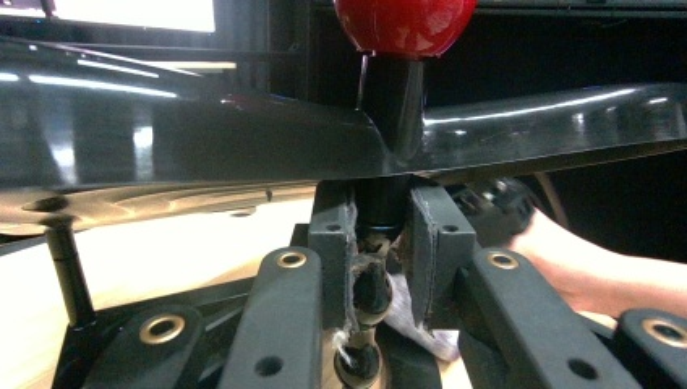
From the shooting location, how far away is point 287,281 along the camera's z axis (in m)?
0.065

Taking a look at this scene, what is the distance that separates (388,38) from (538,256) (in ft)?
0.890

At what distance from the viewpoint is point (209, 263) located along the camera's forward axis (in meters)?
0.395

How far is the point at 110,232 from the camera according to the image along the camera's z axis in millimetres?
437

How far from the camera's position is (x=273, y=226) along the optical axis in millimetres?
484

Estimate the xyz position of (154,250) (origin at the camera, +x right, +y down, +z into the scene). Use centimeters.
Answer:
(-22.1, 6.5, 40.9)

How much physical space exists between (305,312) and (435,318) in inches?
1.48

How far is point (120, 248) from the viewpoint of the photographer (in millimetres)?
408

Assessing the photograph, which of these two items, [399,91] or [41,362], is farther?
[41,362]

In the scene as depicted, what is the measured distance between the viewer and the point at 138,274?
365 mm

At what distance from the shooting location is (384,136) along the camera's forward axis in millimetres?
87

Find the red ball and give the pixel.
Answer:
[404, 25]

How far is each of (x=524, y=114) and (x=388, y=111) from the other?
0.121 ft

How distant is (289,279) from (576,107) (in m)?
0.086

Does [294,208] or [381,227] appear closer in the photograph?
[381,227]

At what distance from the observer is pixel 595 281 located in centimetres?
28.3

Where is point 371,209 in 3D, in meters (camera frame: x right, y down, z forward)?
(0.008, 0.004, 0.096)
